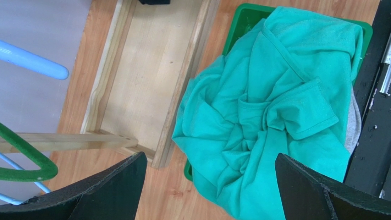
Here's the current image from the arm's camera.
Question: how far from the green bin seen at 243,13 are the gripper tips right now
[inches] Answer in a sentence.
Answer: The Euclidean distance from the gripper fingertips to the green bin seen at 243,13 is 16.1 in.

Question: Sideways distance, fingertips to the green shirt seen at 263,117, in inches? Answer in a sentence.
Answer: I need to move sideways to line up with the green shirt seen at 263,117, and the move is 3.0 in to the right.

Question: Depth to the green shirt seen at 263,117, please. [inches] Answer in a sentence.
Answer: Measured from the camera, the green shirt seen at 263,117 is 13.3 in away.

